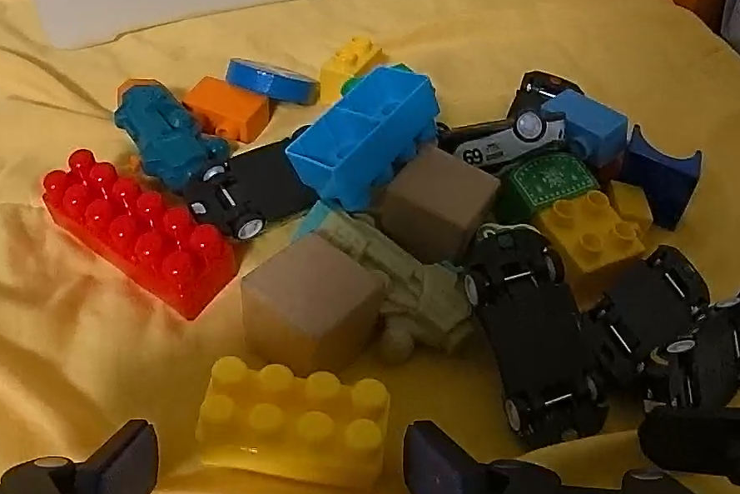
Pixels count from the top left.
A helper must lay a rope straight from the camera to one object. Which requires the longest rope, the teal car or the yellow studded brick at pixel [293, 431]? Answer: the teal car
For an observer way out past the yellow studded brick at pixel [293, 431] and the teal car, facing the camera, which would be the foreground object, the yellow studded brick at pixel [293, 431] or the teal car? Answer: the teal car
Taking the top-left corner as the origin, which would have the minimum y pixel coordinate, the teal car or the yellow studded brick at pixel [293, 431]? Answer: the teal car
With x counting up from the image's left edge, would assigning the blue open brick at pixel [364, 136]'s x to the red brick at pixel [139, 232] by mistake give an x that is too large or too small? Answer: too large
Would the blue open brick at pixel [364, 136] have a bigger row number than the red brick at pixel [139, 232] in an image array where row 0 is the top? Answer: no
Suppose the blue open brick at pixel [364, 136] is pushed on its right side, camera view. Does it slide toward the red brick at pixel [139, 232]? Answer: yes
